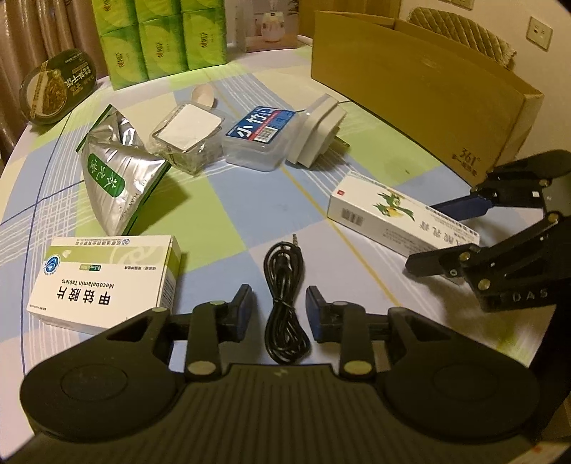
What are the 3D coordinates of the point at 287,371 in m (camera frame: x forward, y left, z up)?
(0.061, -0.001, -0.036)

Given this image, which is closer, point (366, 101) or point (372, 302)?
point (372, 302)

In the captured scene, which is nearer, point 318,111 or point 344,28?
point 318,111

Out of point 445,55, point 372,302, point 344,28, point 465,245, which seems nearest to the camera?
point 465,245

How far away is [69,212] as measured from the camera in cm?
21.7

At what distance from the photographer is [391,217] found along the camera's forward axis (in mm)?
184

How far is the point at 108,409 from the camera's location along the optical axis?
39 mm

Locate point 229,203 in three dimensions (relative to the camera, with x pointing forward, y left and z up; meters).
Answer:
(0.227, 0.045, 0.021)

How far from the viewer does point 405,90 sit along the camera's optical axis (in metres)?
0.272

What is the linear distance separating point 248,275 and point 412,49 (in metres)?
0.297

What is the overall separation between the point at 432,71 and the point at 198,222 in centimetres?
29.0

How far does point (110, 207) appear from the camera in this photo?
7.75 inches

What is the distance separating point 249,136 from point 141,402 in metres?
0.234

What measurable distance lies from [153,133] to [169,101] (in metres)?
0.145

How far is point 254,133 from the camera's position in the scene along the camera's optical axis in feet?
0.807

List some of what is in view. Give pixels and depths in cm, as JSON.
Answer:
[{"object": "padded chair", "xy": [460, 32], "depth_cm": 53.8}]

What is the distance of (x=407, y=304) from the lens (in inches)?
6.64

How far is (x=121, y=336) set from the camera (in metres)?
0.073
